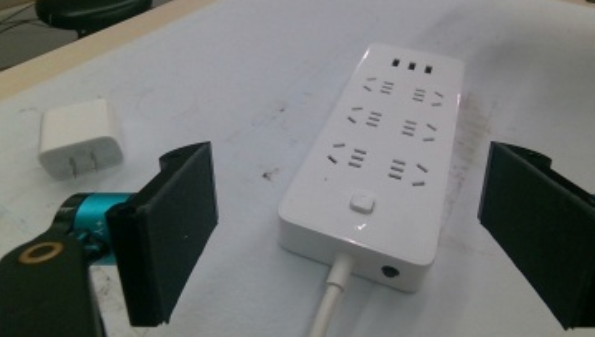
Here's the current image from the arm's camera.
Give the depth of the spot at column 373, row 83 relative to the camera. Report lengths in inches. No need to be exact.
The depth is 11 in.
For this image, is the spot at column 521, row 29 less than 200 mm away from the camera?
no
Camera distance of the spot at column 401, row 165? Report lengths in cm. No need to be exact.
Around 22 cm.
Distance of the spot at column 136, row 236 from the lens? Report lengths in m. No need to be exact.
It's roughly 0.07 m from the lens.
